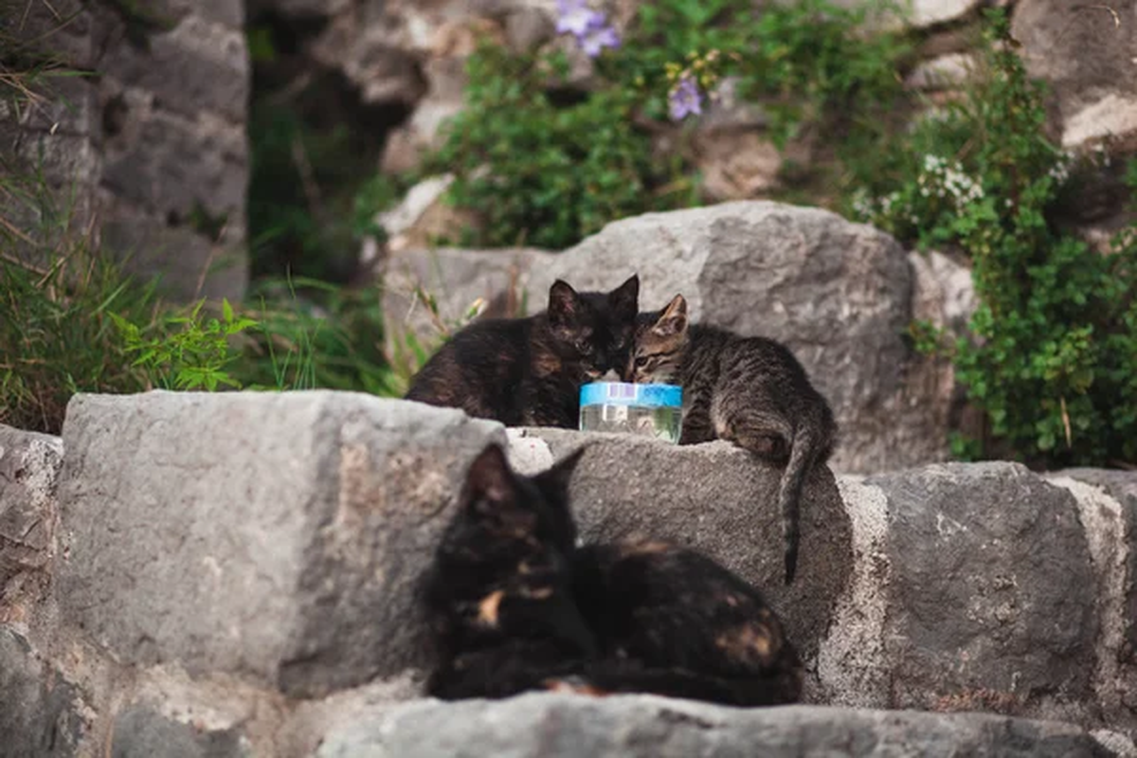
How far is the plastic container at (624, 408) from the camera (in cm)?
315.6
